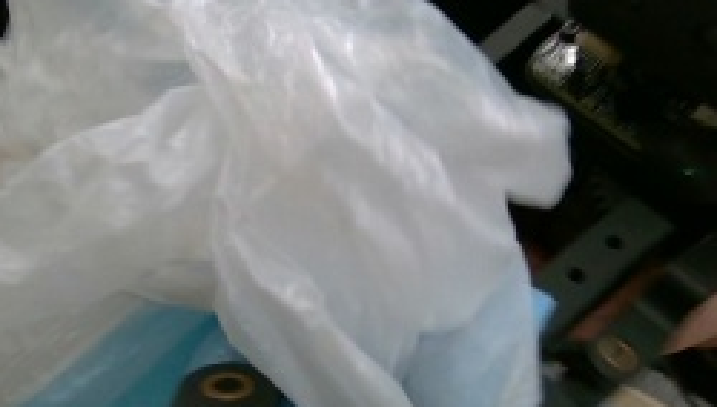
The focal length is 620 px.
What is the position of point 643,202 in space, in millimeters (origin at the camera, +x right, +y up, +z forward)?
(64, 0, 152)

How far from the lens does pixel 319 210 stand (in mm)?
76

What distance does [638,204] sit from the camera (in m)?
0.149

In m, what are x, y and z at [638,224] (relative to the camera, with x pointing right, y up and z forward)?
(0.061, -0.005, 0.146)

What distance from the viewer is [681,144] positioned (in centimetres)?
14.3

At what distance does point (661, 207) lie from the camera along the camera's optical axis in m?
0.152

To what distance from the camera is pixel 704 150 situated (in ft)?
0.468

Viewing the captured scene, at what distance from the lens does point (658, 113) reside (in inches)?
5.73

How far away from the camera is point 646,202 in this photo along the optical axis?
0.153 m

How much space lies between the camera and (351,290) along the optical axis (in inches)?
2.96

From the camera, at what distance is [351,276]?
0.076 meters

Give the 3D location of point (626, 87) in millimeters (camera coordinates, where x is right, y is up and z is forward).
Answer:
(58, 25, 148)
